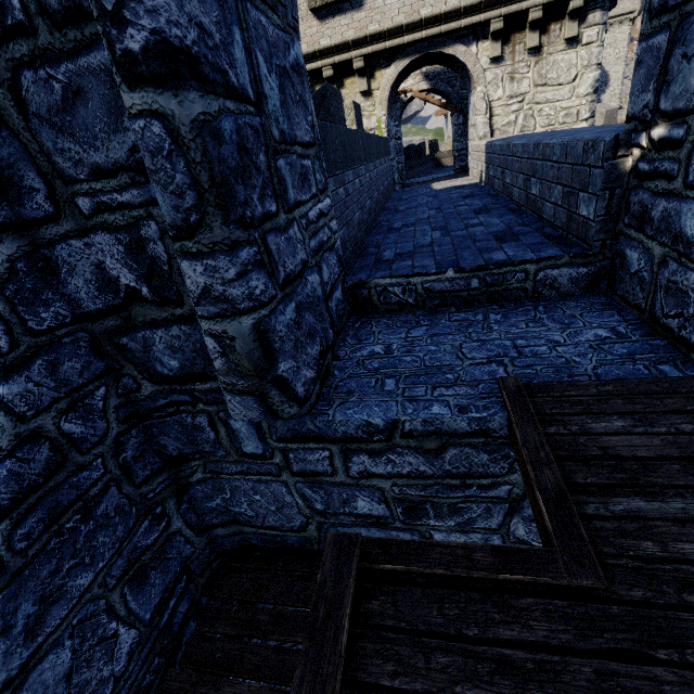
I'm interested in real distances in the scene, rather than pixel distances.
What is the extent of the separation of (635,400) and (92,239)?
148 inches

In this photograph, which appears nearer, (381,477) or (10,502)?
(10,502)

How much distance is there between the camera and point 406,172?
21109mm

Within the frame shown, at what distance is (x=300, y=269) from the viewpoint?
276cm

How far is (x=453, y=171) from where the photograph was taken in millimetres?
20359

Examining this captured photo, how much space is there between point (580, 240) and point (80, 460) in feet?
16.7

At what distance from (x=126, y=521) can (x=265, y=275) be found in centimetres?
244

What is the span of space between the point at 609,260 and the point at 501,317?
120cm

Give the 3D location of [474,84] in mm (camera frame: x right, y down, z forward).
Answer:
(3967, -8188, 10805)

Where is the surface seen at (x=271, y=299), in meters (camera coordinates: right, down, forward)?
(-0.48, -0.30, 2.23)

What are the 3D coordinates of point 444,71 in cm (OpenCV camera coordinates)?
(474, -1348, 1695)

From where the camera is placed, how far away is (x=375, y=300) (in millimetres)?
4215

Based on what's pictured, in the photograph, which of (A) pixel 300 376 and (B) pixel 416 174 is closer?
(A) pixel 300 376

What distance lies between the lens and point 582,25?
9734mm

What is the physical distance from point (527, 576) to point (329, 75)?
537 inches

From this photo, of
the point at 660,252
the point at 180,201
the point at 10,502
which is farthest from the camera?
the point at 660,252

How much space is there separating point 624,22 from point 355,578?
61861 mm

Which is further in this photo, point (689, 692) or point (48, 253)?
point (48, 253)

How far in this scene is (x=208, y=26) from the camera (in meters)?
1.75

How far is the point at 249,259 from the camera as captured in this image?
203 cm

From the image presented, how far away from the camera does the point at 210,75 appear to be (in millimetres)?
1741

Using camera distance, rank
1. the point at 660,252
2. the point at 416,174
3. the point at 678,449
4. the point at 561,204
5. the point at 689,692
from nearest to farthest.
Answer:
1. the point at 689,692
2. the point at 678,449
3. the point at 660,252
4. the point at 561,204
5. the point at 416,174

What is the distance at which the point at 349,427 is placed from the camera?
2744mm
